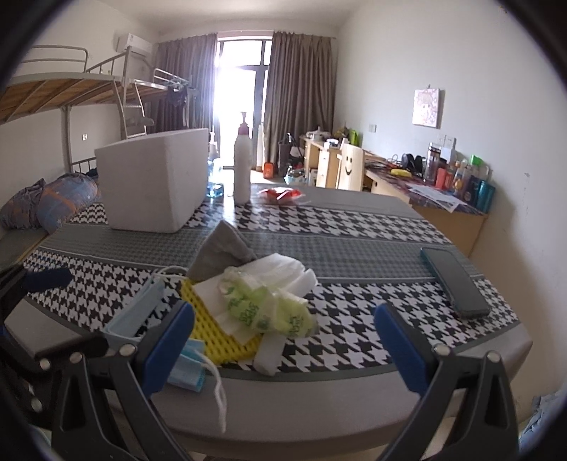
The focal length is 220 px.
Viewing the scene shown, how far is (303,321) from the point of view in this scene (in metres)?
0.16

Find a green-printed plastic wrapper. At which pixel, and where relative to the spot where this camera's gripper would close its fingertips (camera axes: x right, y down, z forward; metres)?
[269, 309], offset (-0.012, 0.014, 0.027)

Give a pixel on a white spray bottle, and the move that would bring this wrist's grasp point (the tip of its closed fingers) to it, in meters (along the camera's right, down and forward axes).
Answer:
(243, 167), offset (-0.083, -0.186, 0.284)

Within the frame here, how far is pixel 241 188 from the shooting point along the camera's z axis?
0.43 metres

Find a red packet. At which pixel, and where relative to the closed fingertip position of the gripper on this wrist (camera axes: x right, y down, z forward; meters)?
[282,195], offset (-0.005, -0.133, 0.322)

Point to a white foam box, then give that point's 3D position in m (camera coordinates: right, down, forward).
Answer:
[156,181], at (-0.193, -0.091, 0.278)

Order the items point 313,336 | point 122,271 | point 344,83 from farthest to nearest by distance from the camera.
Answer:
point 344,83 → point 122,271 → point 313,336

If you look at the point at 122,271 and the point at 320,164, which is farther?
the point at 320,164

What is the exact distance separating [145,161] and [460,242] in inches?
44.64

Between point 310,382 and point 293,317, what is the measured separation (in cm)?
5.8

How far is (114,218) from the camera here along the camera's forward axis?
31.2 centimetres

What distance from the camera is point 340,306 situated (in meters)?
0.23

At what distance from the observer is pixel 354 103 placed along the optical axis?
7.815 ft

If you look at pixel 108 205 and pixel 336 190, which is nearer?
pixel 108 205

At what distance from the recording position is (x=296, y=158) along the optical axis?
3084mm

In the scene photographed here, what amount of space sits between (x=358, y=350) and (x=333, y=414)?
2.67 inches

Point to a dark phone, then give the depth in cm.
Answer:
(454, 280), 24.8 cm

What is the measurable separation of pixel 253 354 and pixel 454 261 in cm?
35.4

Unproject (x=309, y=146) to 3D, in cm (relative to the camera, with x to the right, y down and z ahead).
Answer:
(32.9, -121.5, 258.4)

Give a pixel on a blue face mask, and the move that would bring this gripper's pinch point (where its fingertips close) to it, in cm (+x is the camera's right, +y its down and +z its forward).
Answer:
[134,319], offset (-13.6, 3.4, 2.4)

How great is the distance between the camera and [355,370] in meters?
0.16

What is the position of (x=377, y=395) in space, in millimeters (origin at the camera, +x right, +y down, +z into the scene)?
(77, 127, 133)

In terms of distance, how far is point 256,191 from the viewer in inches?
21.03
